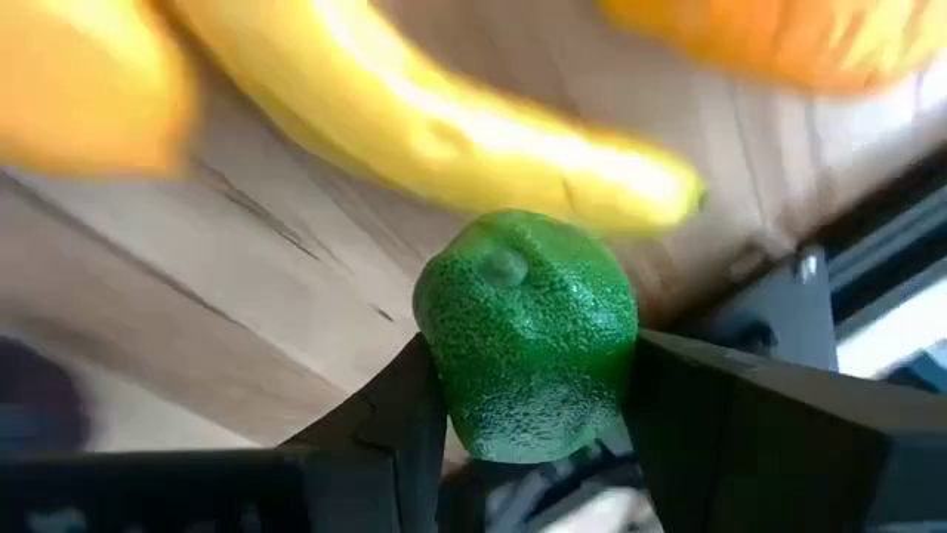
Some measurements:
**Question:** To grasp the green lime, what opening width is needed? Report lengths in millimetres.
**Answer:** Somewhere near 40 millimeters.

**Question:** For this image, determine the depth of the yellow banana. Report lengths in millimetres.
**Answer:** Maybe 111 millimeters.

